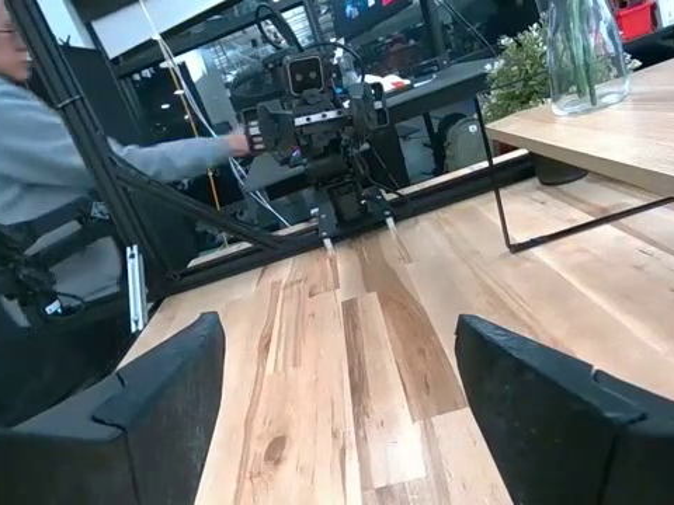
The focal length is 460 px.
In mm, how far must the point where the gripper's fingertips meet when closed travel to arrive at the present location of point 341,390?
308

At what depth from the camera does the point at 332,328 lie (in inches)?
19.93

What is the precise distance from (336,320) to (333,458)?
0.667 ft

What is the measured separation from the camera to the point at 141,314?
2.303ft

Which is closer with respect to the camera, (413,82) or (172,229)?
(172,229)

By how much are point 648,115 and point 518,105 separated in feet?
0.951

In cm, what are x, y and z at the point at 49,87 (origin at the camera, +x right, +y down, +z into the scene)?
(-43.8, -25.2, 65.7)

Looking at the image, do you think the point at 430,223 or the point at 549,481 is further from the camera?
the point at 430,223

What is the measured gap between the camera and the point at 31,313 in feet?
2.608

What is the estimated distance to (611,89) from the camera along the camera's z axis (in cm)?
38.8

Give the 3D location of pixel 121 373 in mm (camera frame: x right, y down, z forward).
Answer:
(-35, 20, 72)

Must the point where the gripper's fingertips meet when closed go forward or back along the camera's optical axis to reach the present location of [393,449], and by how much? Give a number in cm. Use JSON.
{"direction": "forward", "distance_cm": 21.2}

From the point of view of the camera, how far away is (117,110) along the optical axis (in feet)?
9.477

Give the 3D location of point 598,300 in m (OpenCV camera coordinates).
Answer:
(0.225, 0.042, 0.406)

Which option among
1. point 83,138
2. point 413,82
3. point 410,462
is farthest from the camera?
point 413,82

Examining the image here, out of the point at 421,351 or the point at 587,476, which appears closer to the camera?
the point at 587,476

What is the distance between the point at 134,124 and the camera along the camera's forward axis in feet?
10.225

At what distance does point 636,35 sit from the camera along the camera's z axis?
2075 mm

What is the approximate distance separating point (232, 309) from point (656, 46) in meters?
2.399

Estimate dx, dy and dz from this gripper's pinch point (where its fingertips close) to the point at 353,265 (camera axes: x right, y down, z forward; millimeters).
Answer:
(19, 1, 542)

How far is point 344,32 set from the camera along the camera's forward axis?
1.507 meters

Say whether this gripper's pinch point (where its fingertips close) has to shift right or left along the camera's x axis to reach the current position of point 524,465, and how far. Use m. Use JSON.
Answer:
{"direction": "right", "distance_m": 0.030}

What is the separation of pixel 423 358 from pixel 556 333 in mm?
110

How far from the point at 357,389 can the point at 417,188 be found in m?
0.567

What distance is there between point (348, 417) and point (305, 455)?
0.046m

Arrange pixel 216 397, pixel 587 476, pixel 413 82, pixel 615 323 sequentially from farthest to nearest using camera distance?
1. pixel 413 82
2. pixel 615 323
3. pixel 216 397
4. pixel 587 476

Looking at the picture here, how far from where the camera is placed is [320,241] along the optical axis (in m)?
0.768
